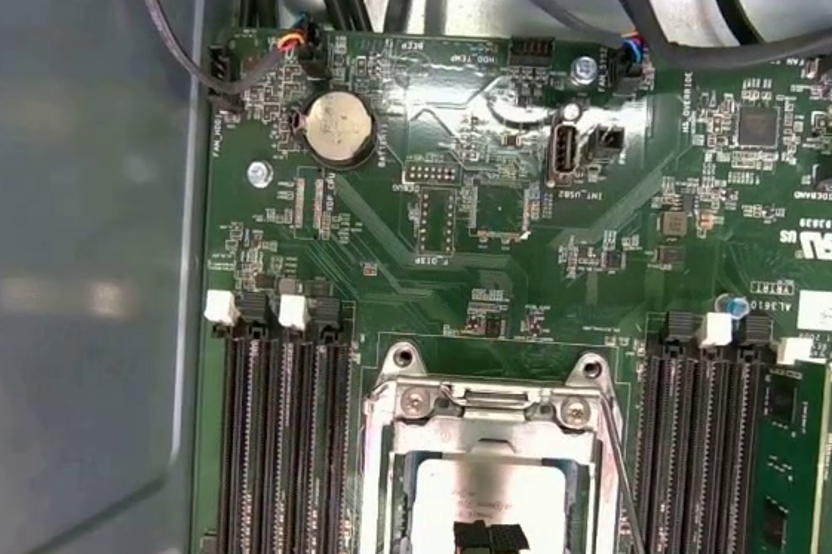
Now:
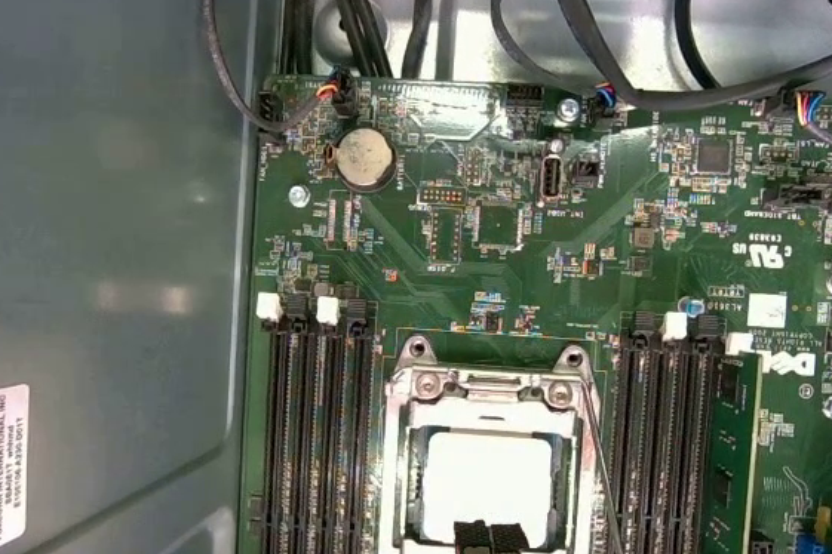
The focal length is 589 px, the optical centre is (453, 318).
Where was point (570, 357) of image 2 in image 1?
[586, 367]
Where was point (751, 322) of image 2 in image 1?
[801, 324]
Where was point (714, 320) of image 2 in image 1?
[762, 322]
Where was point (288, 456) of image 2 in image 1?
[248, 487]
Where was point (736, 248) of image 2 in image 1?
[784, 236]
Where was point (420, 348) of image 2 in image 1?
[406, 357]
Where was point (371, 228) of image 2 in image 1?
[347, 213]
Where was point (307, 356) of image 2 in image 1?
[270, 367]
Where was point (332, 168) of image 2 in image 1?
[300, 140]
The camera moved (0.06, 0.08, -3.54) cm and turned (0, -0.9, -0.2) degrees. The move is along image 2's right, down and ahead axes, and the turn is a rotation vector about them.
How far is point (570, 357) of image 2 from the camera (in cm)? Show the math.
Match in image 1: (586, 367)
Lens distortion: small
Without the rotation = (586, 367) rotated by (0, 0.9, 0.2) degrees = (596, 368)
Parallax in x = 596 - 570 = 26 px
Pixels from centre = 596 - 453 = 143 px
Depth = (focal length * move right - pixels from centre * move ahead) / parallax = (589 * 0.06 - 143 * (-3.54)) / 26 = (35.34 - (-506.22)) / 26 = 541.56 / 26 = 20.8 cm
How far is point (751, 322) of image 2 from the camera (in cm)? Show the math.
Match in image 1: (801, 324)
Lens distortion: small
Without the rotation = (801, 324) rotated by (0, 0.9, 0.2) degrees = (814, 325)
Parallax in x = 814 - 751 = 63 px
Pixels from centre = 814 - 453 = 361 px
Depth = (focal length * move right - pixels from centre * move ahead) / parallax = (589 * 0.06 - 361 * (-3.54)) / 63 = (35.34 - (-1277.94)) / 63 = 1313.28 / 63 = 20.8 cm
